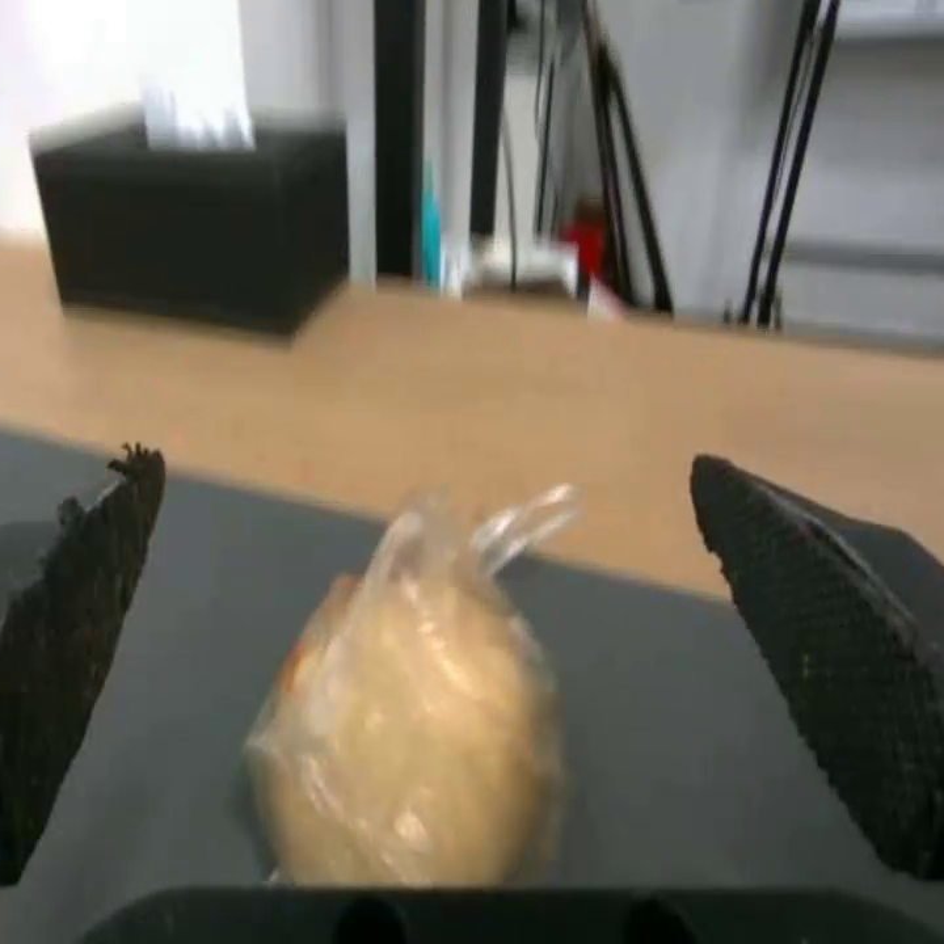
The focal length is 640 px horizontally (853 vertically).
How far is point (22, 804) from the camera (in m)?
0.077
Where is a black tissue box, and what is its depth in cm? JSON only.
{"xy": [227, 237], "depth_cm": 43.8}
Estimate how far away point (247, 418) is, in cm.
36.9
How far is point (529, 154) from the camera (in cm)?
149.8
